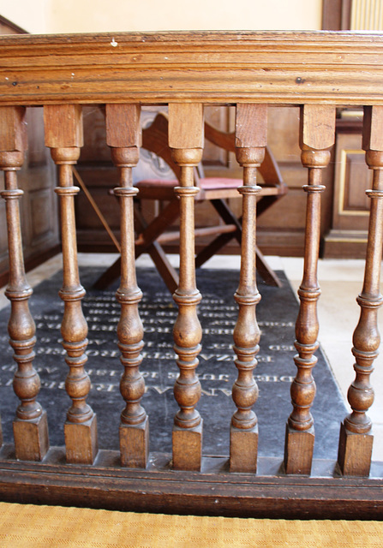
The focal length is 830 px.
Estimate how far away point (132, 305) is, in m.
1.265
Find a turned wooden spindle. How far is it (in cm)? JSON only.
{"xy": [187, 288], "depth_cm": 124.4}
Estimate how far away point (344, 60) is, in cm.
113.5
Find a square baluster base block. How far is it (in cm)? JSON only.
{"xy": [355, 452], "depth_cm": 127.2}
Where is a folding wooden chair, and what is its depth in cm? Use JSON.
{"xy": [206, 193], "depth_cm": 251.8}
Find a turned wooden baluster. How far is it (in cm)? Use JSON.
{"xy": [308, 289], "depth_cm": 123.4}
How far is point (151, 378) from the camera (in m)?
1.863
